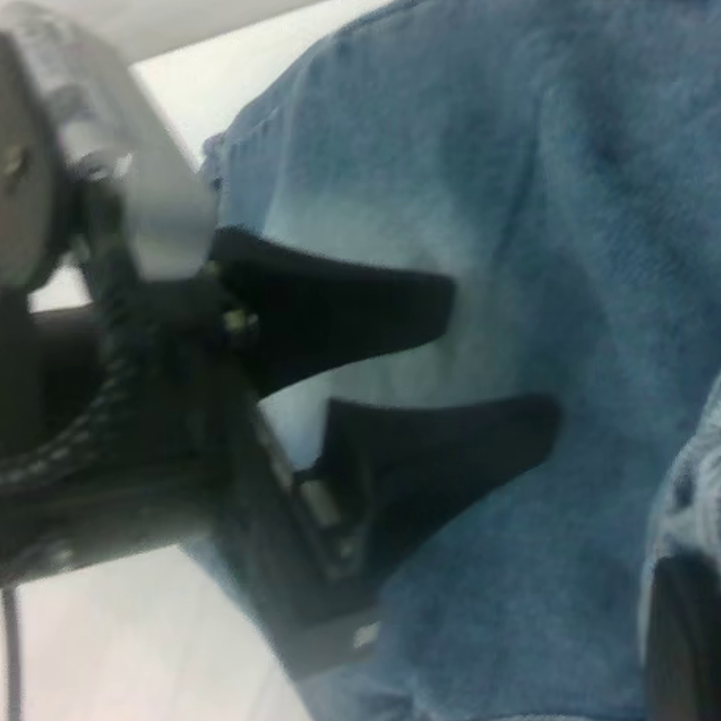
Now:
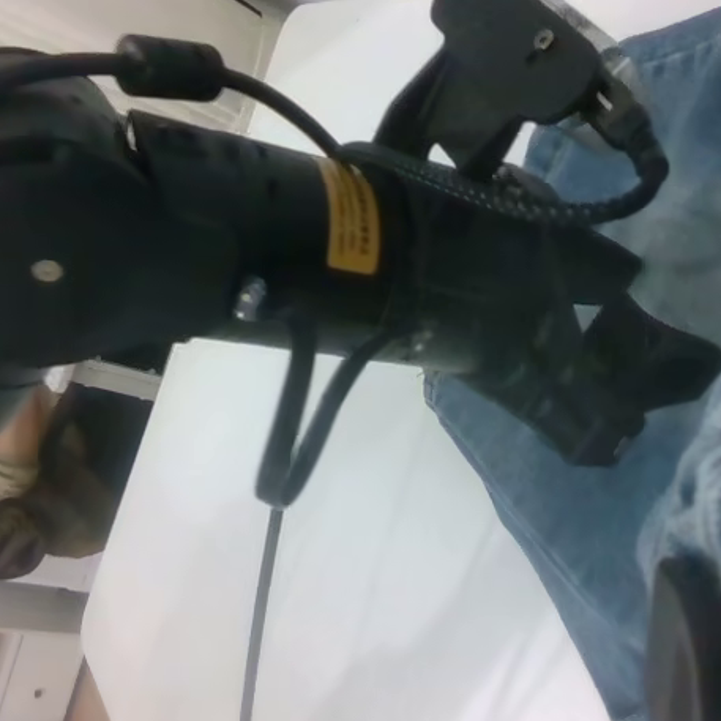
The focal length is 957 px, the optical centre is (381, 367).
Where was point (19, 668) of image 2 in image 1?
out of view
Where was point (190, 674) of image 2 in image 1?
out of view
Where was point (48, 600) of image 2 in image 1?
out of view
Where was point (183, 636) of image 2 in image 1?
out of view
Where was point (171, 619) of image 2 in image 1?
out of view
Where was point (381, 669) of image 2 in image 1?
out of view
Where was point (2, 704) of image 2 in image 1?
out of view
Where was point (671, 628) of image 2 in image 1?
on the gripper
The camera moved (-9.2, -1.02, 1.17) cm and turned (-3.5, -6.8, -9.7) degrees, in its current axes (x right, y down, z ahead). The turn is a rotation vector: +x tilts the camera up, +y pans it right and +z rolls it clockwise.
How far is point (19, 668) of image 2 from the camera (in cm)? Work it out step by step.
In image 1: out of view, so can't triangulate
Depth ≈ 311.2 cm
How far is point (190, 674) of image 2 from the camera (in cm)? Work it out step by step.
In image 1: out of view, so can't triangulate
Depth ≈ 66.5 cm
